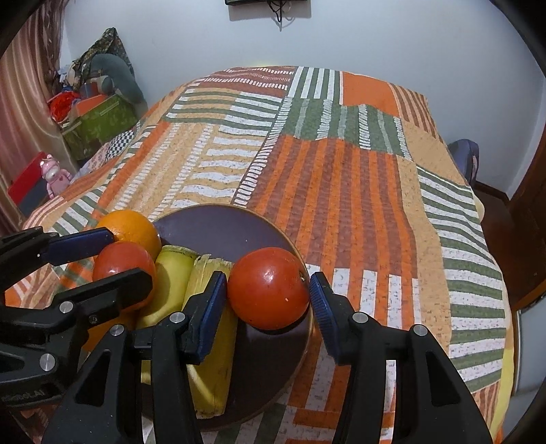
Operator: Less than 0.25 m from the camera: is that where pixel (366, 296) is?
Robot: Yes.
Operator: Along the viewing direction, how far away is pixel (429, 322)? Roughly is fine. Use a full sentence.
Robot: Relative to the camera, pixel (429, 322) sits at a depth of 0.12 m.
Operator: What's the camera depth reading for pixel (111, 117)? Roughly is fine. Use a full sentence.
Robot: Seen from the camera, pixel (111, 117) lies at a depth of 0.97 m.
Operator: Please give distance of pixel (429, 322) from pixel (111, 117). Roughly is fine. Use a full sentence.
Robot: Going straight from pixel (429, 322) to pixel (111, 117) covers 1.64 m.
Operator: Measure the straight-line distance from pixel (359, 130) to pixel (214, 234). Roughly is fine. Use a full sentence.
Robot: As the crow flies, pixel (359, 130) to pixel (214, 234) is 0.25 m.
